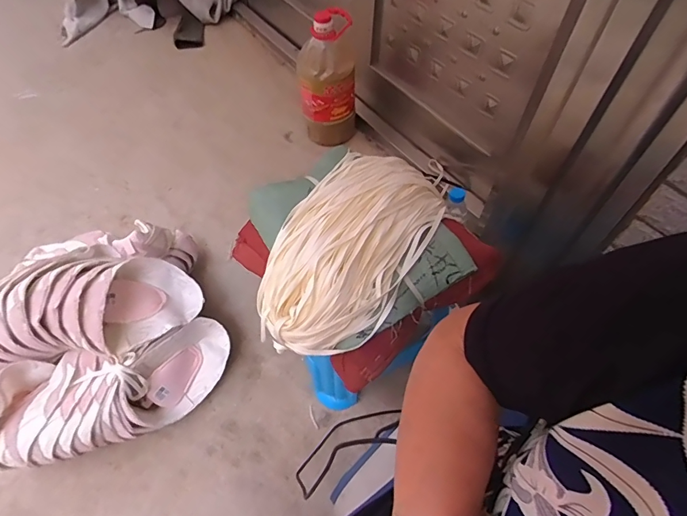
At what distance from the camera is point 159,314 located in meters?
0.79

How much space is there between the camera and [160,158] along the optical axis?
50.11 inches

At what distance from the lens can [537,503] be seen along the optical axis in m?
0.24

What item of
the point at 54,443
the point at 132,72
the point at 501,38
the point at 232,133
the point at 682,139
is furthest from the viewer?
the point at 132,72

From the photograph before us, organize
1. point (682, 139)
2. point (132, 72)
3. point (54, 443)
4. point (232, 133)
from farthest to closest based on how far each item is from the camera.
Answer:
1. point (132, 72)
2. point (232, 133)
3. point (54, 443)
4. point (682, 139)

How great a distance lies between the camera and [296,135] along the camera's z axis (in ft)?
4.41

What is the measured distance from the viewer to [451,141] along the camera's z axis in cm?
124.6

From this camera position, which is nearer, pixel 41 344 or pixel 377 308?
pixel 377 308

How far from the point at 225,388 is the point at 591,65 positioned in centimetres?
126.9

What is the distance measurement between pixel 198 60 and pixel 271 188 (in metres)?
1.13

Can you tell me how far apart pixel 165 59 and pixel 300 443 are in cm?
150.3

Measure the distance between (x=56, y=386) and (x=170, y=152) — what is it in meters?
0.79

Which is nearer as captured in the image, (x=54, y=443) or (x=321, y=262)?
(x=321, y=262)

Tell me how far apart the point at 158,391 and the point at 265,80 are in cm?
114.1

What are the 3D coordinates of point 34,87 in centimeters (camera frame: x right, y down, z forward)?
(-106.5, -58.8, 145.0)

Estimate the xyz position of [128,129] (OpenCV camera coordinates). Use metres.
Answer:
(-0.700, -0.417, 1.368)

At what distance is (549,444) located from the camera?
23.5 centimetres

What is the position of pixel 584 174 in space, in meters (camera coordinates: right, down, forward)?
(0.428, -0.147, 0.745)

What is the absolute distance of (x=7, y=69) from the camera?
149.3cm

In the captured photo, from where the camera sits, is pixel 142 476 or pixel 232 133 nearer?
pixel 142 476

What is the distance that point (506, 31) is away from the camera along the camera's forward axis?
86.9 cm

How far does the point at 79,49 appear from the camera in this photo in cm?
167.1

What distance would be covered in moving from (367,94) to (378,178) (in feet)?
2.67
